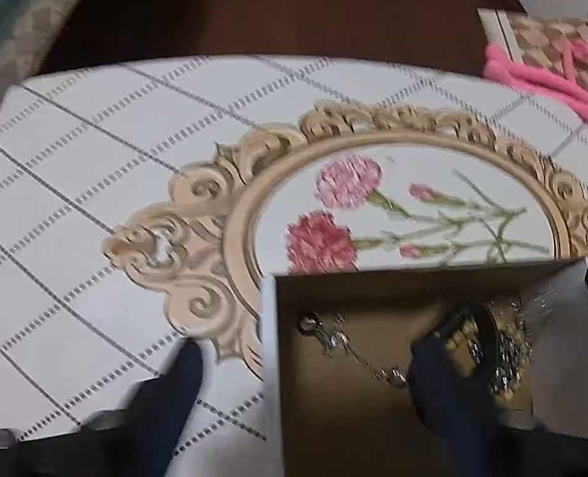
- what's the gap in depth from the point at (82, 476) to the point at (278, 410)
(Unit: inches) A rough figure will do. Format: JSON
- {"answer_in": 3}
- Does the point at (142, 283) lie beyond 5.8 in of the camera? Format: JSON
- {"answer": true}
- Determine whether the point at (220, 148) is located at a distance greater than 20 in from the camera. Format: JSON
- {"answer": false}
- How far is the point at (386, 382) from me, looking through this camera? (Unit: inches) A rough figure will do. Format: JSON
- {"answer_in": 8}
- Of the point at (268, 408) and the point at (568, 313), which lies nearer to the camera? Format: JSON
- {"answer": "point at (268, 408)"}
